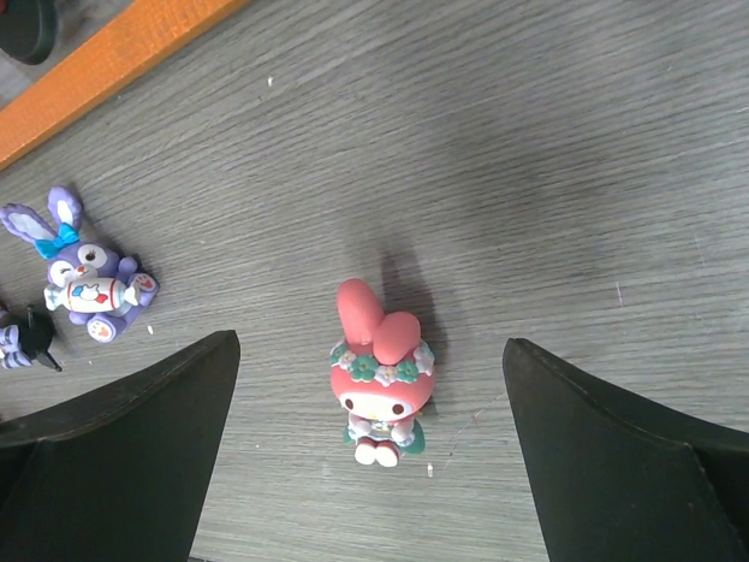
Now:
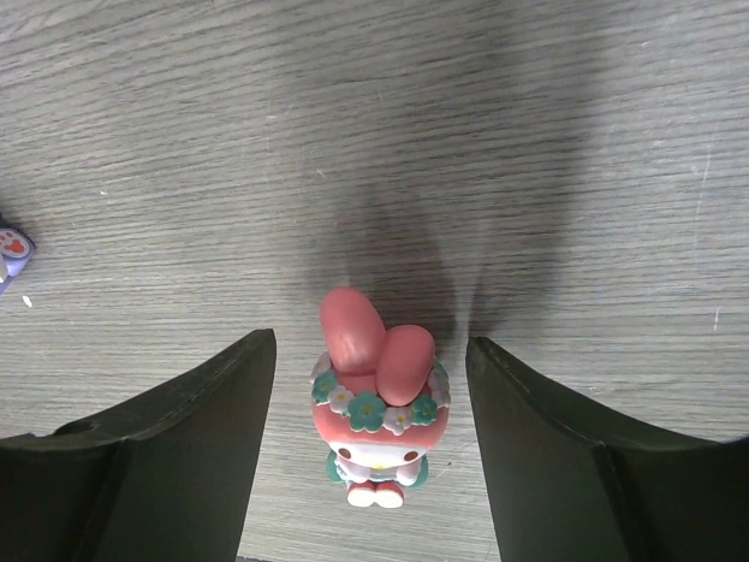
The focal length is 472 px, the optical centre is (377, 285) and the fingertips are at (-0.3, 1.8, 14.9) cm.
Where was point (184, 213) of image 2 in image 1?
[250, 250]
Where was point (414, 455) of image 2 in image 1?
[400, 409]
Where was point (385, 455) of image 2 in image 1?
[378, 405]
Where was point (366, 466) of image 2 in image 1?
[365, 418]
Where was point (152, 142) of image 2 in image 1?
[231, 204]
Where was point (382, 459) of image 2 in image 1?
[376, 408]
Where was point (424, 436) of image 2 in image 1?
[408, 392]
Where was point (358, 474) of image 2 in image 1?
[362, 430]
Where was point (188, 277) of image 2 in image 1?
[252, 298]
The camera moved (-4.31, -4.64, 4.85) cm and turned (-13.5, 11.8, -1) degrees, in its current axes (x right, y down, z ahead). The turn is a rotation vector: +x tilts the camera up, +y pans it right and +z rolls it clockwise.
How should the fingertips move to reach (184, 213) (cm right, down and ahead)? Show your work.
Match in image 1: (250, 250)
Lens distortion: small
With the camera's turn undone = (250, 250) rotated by (13.5, -11.8, 1) degrees = (130, 122)
Shift in y = 122 - 213 = -91 px
Pixels from centre = 122 - 285 = -163 px
Depth = (focal length * move down - pixels from centre * move ahead) / shift = (472 * (-4.64) - (-163) * 4.85) / (-91) = (-2190.08 - (-790.55)) / (-91) = -1399.53 / (-91) = 15.4 cm
Right of the camera = (x - centre x) * depth / focal length = (184 - 377) * 15.4 / 472 = -6.3 cm
Down from the camera = (y - centre y) * depth / focal length = (213 - 285) * 15.4 / 472 = -2.3 cm
From the fingertips = (right, down, depth) - fingertips = (-6.3, -2.3, 15.4) - (-0.3, 1.8, 14.9) = (-6.0, -4.1, 0.5) cm
If I closed now, would that point be between the fingertips? no
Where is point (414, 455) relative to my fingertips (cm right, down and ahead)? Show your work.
Match in image 1: (400, 409)
Lens distortion: small
With the camera's turn undone = (400, 409) rotated by (13.5, -11.8, 1) degrees = (301, 295)
Shift in y = 295 - 455 = -160 px
Pixels from centre = 295 - 285 = 10 px
Depth = (focal length * move down - pixels from centre * move ahead) / shift = (472 * (-4.64) - 10 * 4.85) / (-160) = (-2190.08 - 48.5) / (-160) = -2238.58 / (-160) = 14.0 cm
Right of the camera = (x - centre x) * depth / focal length = (414 - 377) * 14.0 / 472 = 1.1 cm
Down from the camera = (y - centre y) * depth / focal length = (455 - 285) * 14.0 / 472 = 5.0 cm
From the fingertips = (right, down, depth) - fingertips = (1.1, 5.0, 14.0) - (-0.3, 1.8, 14.9) = (1.4, 3.2, -0.9) cm
If I closed now, would that point be between the fingertips? maybe
